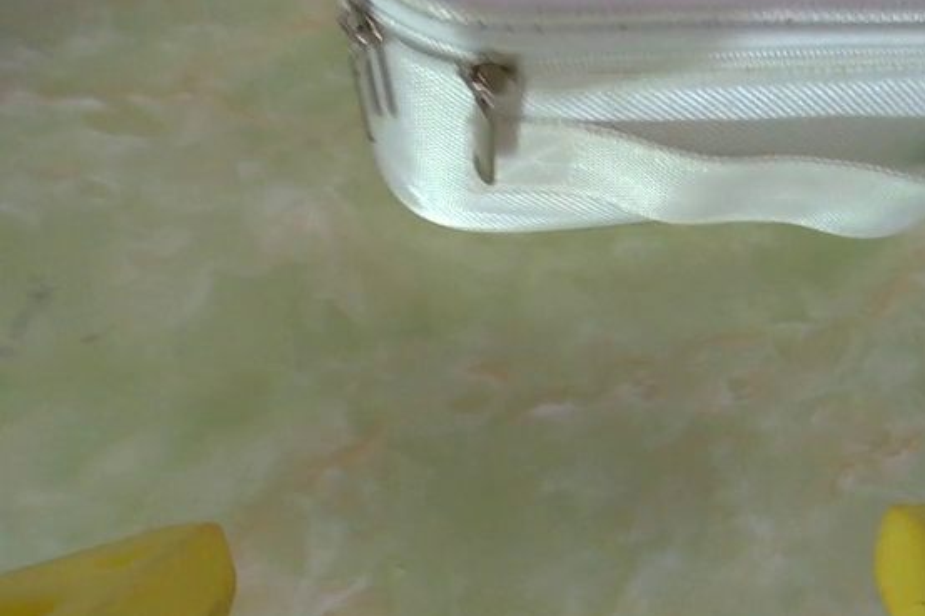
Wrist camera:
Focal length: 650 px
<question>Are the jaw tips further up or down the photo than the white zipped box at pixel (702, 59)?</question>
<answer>down</answer>
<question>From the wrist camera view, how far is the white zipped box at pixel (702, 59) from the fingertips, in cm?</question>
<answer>11.5</answer>
